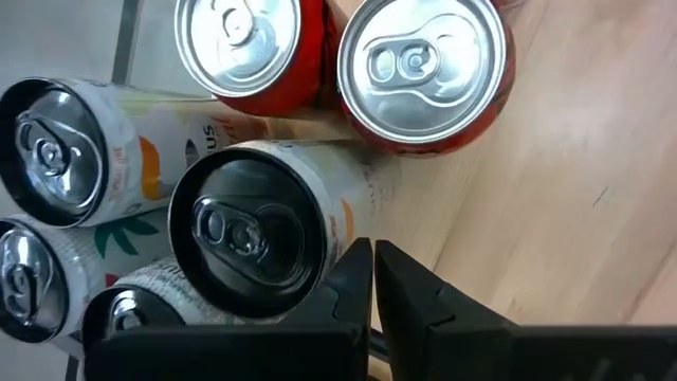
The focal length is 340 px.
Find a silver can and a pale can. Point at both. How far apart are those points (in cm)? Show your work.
Silver can: pixel (61, 264), depth ≈ 13.0 cm
Pale can: pixel (104, 141), depth ≈ 11.6 cm
Gap across the image ≈ 5.2 cm
Depth gap = 13.0 - 11.6 = 1.4 cm
Distance = √(gap across the image² + depth gap²) = √(5.2² + 1.4²) = 5.4 cm
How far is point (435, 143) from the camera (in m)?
0.114
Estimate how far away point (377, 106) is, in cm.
11.6
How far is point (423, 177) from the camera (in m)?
0.235
